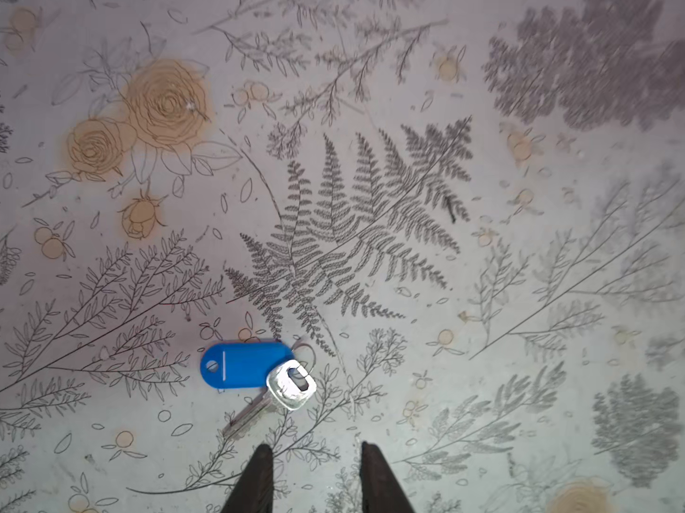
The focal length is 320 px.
<question>Let me know the depth of point (271, 231).
a: 0.055 metres
b: 0.032 metres
c: 0.096 metres
d: 0.168 metres</question>
<answer>d</answer>
<question>From where the camera sits, does the key @ (291, 388) lie nearer than the table @ (517, 375)?
a: Yes
b: No</question>
<answer>a</answer>
<question>Give the 3D distance separating the key @ (291, 388) and point (64, 210).
a: 0.102 metres
b: 0.143 metres</question>
<answer>b</answer>
<question>Need to know how much deeper point (577, 99) is than point (171, 18).
a: 0.024 metres
b: 0.035 metres</question>
<answer>b</answer>
<question>How far away does point (407, 20) sit from the point where this was shot?
a: 0.088 metres
b: 0.400 metres
c: 0.852 metres
d: 0.188 metres</question>
<answer>d</answer>
<question>What distance is point (284, 476) from the camera at?
a: 0.074 metres
b: 0.160 metres</question>
<answer>b</answer>
